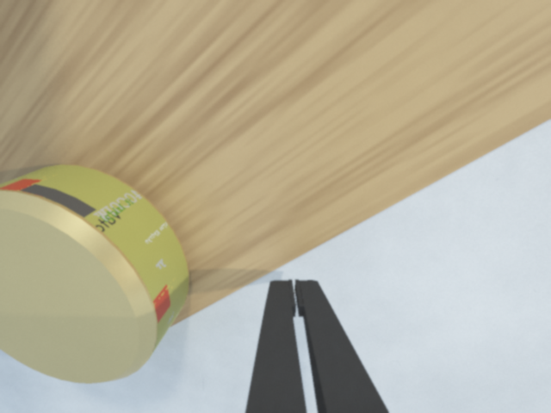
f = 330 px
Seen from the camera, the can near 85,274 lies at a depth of 11 cm.
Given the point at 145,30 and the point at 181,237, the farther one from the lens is the point at 181,237.
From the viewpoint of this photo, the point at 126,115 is 12 cm away.
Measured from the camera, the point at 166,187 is 13 cm away.
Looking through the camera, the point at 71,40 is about 11 cm away.
